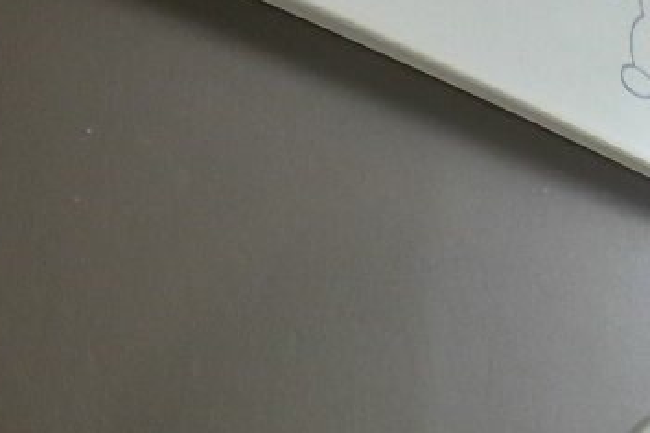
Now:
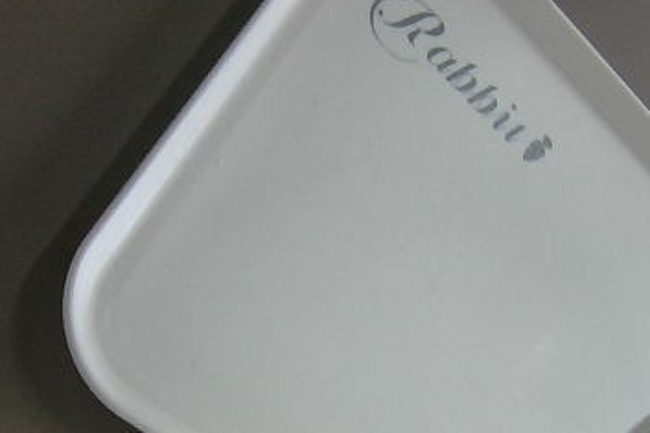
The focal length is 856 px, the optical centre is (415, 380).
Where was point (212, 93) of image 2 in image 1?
out of view
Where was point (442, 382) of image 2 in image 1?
out of view
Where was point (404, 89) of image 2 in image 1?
out of view
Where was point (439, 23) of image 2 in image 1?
out of view
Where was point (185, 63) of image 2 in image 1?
out of view
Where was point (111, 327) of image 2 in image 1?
out of view
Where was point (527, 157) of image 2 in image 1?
out of view
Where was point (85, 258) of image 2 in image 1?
out of view
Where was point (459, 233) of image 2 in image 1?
out of view
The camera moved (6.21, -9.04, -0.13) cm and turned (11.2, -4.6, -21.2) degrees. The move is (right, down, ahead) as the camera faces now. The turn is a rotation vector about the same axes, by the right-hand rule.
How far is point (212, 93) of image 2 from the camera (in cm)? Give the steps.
Same point in image 1: out of view, so can't triangulate
Depth ≈ 25.8 cm
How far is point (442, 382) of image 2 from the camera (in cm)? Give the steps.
Same point in image 1: out of view, so can't triangulate
Depth ≈ 30.5 cm
